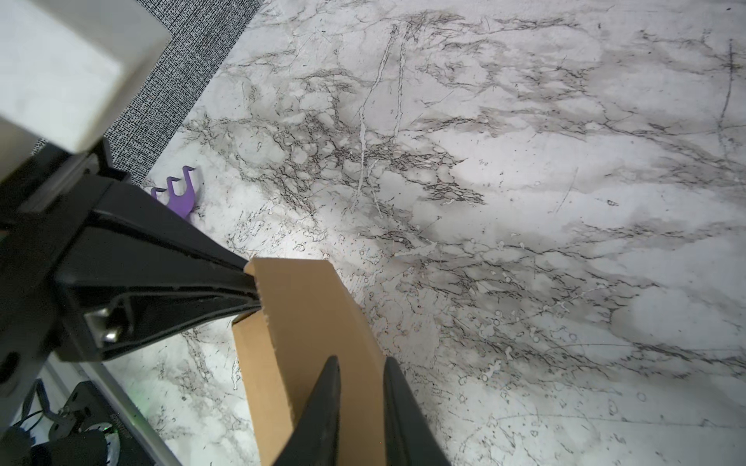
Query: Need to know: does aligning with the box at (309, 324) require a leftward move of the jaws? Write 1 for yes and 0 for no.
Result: 1
